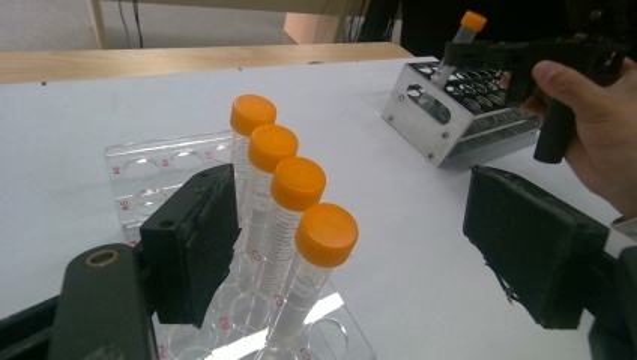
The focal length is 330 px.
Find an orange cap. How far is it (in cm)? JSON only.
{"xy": [326, 237], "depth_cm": 10.9}
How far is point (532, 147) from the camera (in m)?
0.457
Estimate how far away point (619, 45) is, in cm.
24.3
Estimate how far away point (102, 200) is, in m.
0.235
